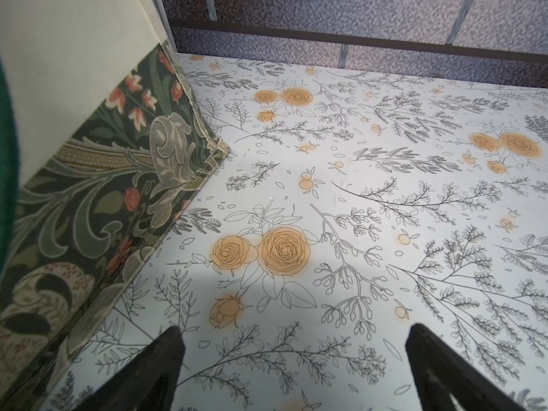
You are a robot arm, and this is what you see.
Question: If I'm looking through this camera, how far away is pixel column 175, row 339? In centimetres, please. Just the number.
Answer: 9.2

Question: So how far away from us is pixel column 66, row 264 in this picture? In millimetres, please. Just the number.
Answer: 127

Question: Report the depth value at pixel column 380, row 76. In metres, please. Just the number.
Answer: 0.345

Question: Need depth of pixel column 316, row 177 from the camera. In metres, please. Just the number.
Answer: 0.230

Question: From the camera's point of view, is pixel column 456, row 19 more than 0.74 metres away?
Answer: Nope

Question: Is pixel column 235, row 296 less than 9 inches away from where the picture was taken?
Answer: Yep

